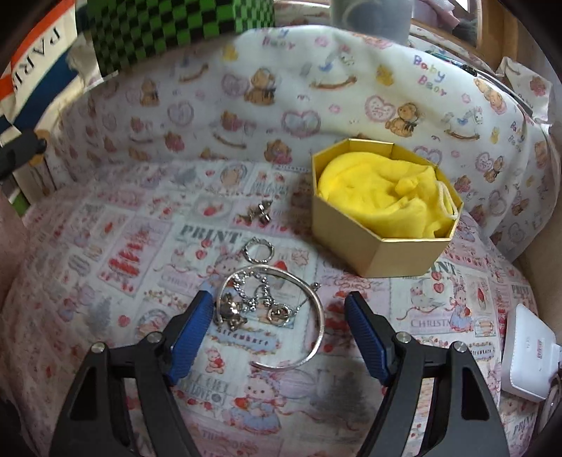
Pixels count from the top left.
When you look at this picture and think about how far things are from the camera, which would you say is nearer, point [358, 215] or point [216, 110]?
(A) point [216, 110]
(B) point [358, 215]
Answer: (B)
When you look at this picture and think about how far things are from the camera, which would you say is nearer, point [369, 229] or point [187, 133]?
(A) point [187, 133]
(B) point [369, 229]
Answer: (B)
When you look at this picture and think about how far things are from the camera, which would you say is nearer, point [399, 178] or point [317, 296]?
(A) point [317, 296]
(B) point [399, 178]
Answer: (A)
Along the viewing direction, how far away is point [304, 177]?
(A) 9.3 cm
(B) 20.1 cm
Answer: (B)
